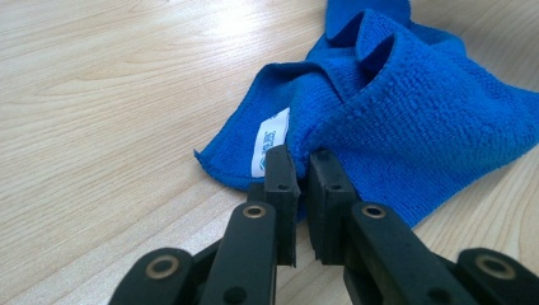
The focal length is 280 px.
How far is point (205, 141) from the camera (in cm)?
15.3
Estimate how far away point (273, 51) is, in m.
0.198
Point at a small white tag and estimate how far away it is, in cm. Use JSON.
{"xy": [272, 130], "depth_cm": 13.2}
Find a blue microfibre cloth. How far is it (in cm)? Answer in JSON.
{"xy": [421, 123], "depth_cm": 12.1}
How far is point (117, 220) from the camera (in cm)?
12.7
